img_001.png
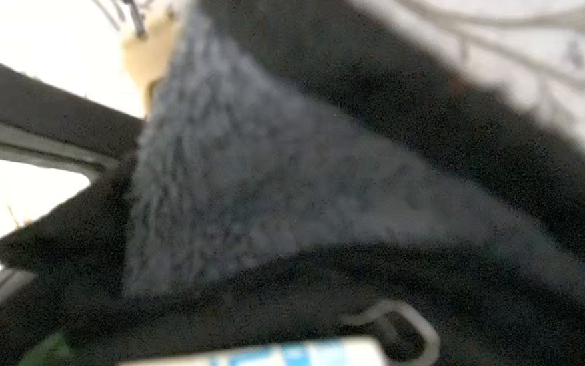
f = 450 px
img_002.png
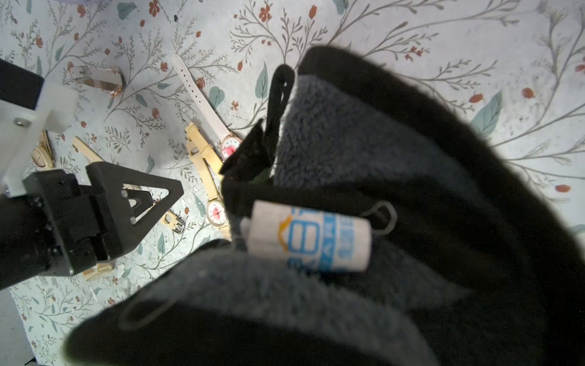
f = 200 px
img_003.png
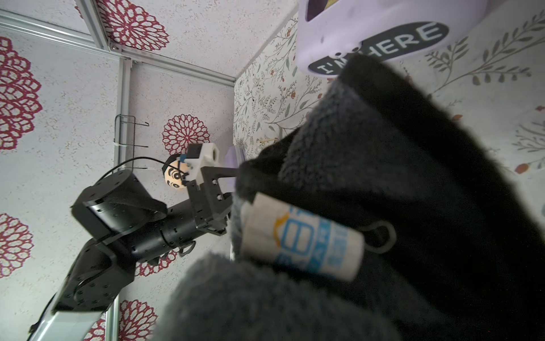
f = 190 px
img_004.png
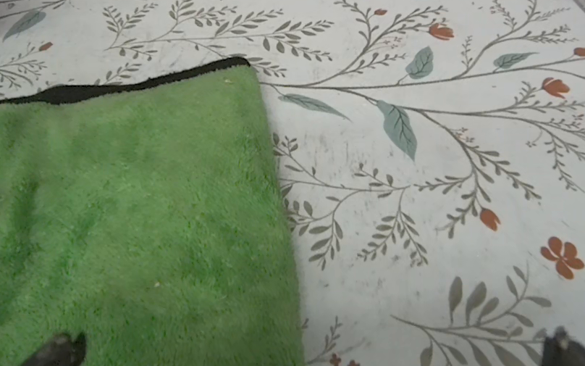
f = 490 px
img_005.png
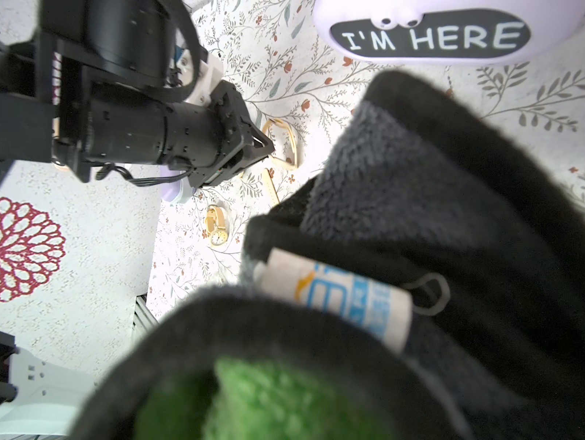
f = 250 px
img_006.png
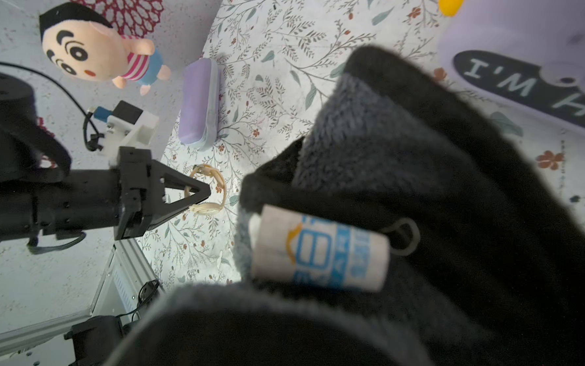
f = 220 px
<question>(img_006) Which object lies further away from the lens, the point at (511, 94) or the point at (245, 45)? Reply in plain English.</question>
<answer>The farther one is the point at (245, 45).</answer>
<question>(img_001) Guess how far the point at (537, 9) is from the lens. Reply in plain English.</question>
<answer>Close to 70 mm.</answer>
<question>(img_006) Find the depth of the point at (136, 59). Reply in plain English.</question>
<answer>412 mm or so.</answer>
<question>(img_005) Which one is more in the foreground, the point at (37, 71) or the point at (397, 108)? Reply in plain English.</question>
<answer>It looks like the point at (397, 108) is nearer.</answer>
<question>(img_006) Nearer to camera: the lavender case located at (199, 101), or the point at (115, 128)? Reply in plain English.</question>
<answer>The nearer one is the point at (115, 128).</answer>
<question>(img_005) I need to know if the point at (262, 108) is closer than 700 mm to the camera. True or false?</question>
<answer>true</answer>
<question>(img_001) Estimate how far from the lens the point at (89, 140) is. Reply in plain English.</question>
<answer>Somewhere near 80 mm.</answer>
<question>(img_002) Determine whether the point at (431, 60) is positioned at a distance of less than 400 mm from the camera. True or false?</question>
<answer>true</answer>
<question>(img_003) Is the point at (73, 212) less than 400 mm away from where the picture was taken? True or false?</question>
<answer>true</answer>
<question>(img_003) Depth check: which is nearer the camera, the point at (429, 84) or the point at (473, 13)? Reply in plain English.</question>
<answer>That would be the point at (473, 13).</answer>
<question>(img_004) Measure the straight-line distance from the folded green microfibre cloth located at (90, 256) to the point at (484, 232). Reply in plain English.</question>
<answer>roughly 161 mm</answer>
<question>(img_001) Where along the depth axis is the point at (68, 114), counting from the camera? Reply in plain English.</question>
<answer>75 mm.</answer>
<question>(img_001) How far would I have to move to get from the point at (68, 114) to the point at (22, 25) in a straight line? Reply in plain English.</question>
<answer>About 61 mm apart.</answer>
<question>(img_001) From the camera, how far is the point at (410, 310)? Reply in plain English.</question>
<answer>Depth: 71 mm.</answer>
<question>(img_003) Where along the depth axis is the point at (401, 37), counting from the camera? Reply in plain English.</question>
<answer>The point at (401, 37) sits about 182 mm away.</answer>
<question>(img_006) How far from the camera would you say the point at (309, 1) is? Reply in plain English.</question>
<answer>Approximately 364 mm.</answer>
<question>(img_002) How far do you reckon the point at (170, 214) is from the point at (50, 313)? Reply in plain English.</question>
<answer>About 428 mm, straight-line.</answer>
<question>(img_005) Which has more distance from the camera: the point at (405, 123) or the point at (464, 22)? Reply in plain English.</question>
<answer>That's the point at (464, 22).</answer>
